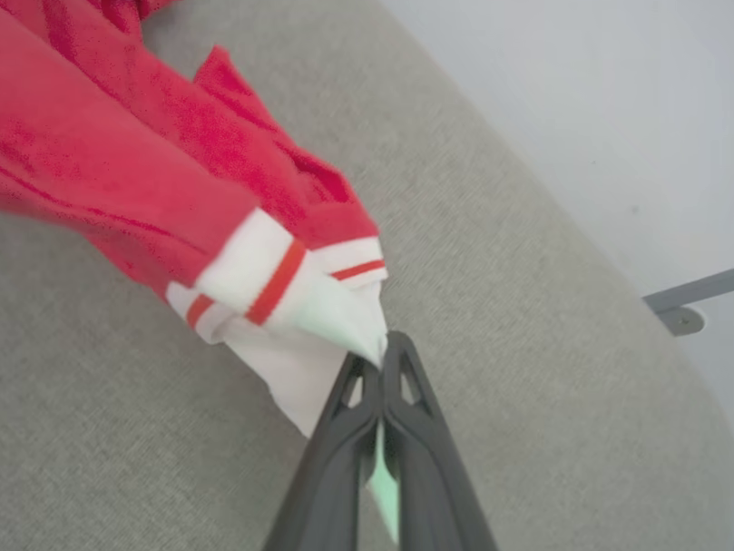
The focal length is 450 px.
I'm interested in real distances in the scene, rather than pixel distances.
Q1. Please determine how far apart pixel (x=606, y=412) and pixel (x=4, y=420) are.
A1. ~325 mm

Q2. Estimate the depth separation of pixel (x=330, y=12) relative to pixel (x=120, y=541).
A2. ~127 mm

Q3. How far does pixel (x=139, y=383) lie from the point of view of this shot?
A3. ~188 mm

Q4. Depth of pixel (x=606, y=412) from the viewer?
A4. ~296 mm

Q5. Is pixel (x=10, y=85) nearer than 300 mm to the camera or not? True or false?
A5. True

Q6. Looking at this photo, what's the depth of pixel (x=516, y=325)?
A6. ~280 mm

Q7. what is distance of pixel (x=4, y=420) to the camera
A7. ~170 mm

